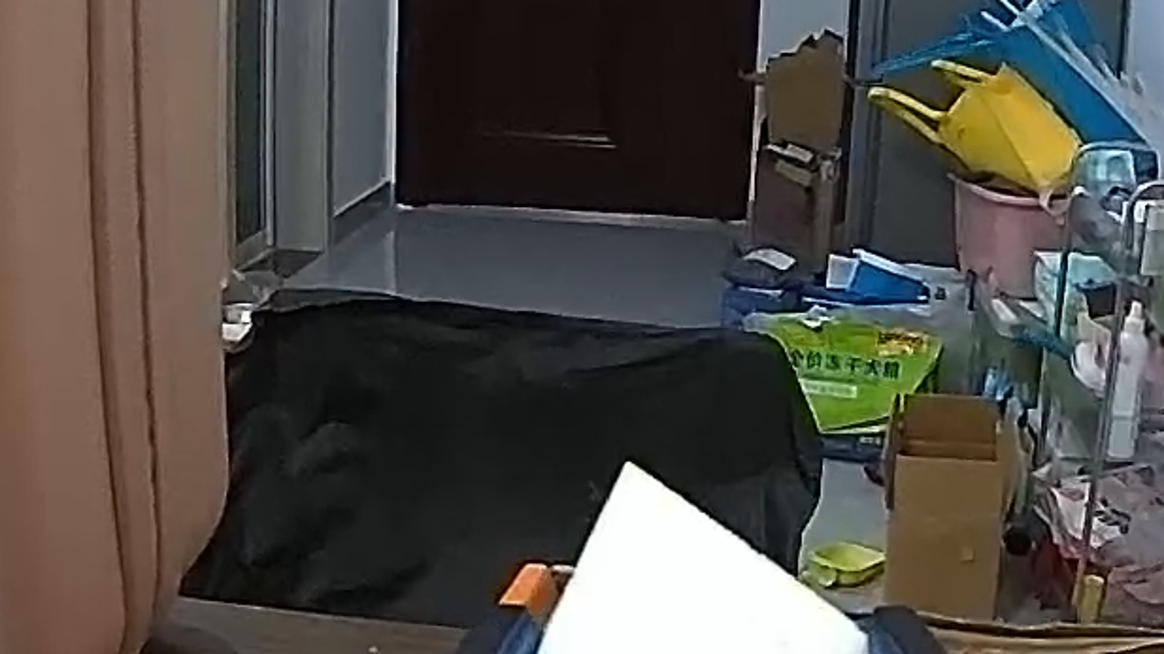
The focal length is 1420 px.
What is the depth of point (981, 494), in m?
1.974
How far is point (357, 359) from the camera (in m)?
1.133
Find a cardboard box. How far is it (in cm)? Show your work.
Pixel: (949, 441)
Endpoints: (889, 503), (1004, 509)
Span in pixels = √((1004 - 889)² + (509 - 503)²) = 115 px
Real span ≈ 16.8 cm
Depth = focal length · real span / span in pixels = 1420 · 16.8 / 115 = 207.4 cm
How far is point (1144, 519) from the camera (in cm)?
193.6
